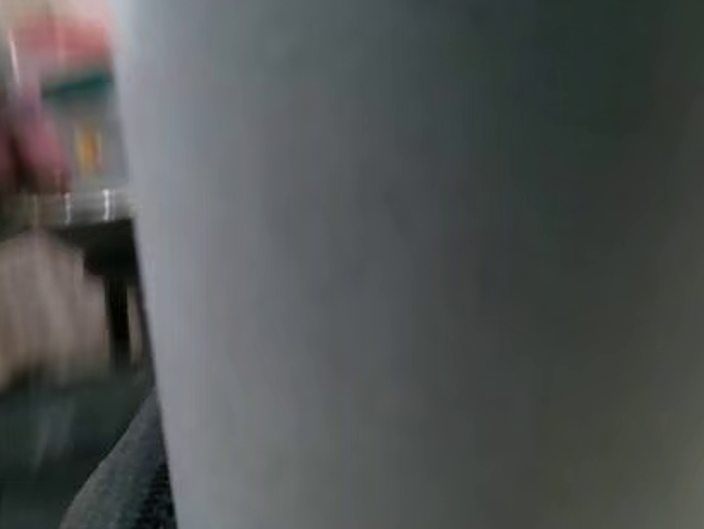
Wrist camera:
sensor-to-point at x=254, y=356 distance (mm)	52
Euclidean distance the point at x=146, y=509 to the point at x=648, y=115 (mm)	54
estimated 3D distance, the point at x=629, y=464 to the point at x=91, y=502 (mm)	49
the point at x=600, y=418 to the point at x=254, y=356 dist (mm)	25
